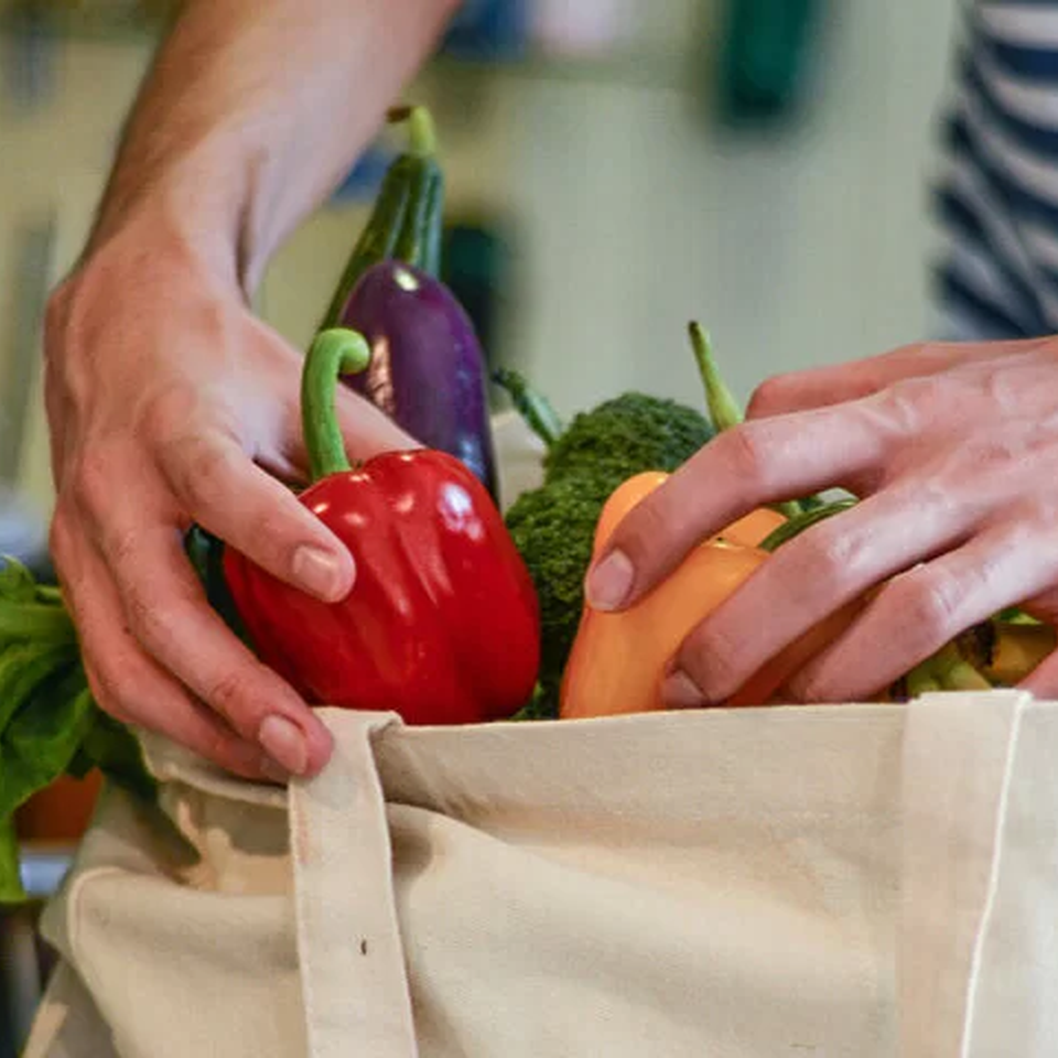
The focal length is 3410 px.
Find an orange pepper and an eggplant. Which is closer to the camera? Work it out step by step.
Orange pepper: pixel (675, 613), depth ≈ 77.3 cm
Eggplant: pixel (422, 364), depth ≈ 92.2 cm
Comparison: 77.3 < 92.2
Closer: orange pepper
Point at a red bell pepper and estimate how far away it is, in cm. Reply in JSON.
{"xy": [402, 580], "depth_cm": 79.8}
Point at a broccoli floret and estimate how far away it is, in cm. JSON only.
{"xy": [583, 501], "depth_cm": 86.4}
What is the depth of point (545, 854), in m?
0.751
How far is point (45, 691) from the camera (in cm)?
93.6
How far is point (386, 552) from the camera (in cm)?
80.2
